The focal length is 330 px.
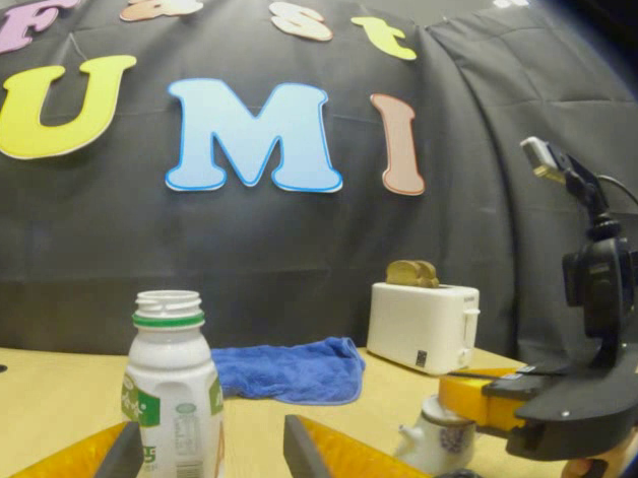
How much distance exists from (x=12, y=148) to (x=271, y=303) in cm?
68.0

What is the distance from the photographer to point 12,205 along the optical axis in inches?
16.95

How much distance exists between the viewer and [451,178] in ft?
2.700

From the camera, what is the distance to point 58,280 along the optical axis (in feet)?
1.510

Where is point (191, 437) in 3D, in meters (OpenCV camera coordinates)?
(-0.060, 0.121, 0.133)

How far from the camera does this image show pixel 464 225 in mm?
819

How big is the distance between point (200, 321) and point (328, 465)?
0.106 m

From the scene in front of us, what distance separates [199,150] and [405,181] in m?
0.471

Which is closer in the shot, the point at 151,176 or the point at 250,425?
the point at 250,425

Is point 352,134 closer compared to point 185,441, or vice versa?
point 185,441

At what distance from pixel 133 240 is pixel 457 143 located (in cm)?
89.1

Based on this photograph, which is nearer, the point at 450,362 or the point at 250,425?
the point at 250,425

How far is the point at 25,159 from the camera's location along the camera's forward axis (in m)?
0.449

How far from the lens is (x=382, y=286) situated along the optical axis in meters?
0.645

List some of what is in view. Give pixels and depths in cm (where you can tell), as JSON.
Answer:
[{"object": "uncapped water bottle", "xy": [173, 409]}, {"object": "teapot", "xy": [435, 434], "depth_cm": 21.9}]

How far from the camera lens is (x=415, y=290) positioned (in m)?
0.562

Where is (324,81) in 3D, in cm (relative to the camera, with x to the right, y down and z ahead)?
(5.0, -43.8, 72.5)

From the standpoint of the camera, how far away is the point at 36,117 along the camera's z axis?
46.2 centimetres
